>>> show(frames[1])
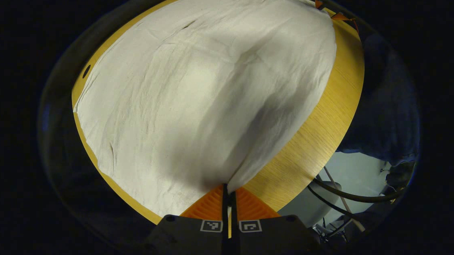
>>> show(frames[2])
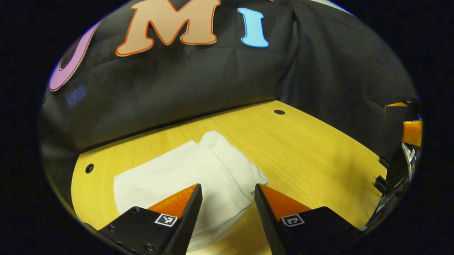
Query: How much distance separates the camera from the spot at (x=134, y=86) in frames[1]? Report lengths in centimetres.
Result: around 15.3 centimeters
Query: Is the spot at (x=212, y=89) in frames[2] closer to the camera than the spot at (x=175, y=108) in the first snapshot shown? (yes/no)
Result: no
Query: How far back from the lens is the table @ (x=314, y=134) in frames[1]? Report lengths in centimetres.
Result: around 13.1 centimeters
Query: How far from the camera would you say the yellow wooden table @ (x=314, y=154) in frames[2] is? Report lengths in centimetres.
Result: around 29.6 centimeters
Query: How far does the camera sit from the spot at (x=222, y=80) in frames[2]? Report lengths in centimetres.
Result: around 43.3 centimeters
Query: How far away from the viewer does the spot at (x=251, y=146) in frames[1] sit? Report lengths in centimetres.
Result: around 14.0 centimeters
